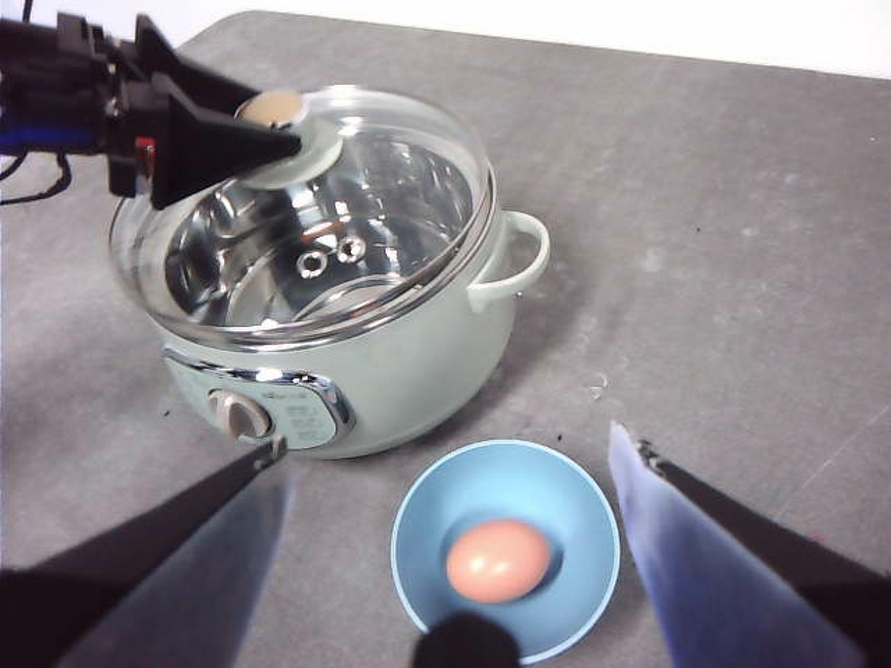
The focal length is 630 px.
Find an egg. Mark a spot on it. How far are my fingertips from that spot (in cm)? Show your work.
Where the fingertips would meet: pixel (455, 453), depth ≈ 13.4 cm
Egg: pixel (497, 561), depth ≈ 34.1 cm
Ahead = object depth − fingertip depth = 34.1 − 13.4 = 20.7 cm
Right of the fingertips ≈ 2.2 cm
Down from the fingertips ≈ 9.9 cm
Straight-line distance = √(ahead² + right² + down²) = √(20.7² + 2.2² + 9.9²) = 23.1 cm
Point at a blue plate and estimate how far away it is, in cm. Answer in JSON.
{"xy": [578, 535], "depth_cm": 36.2}
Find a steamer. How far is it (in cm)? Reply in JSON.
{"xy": [418, 361], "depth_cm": 36.4}
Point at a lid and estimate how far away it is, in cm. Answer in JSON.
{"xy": [375, 181], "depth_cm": 46.8}
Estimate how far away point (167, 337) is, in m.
0.35
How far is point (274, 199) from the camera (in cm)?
45.5
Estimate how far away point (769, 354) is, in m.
0.45
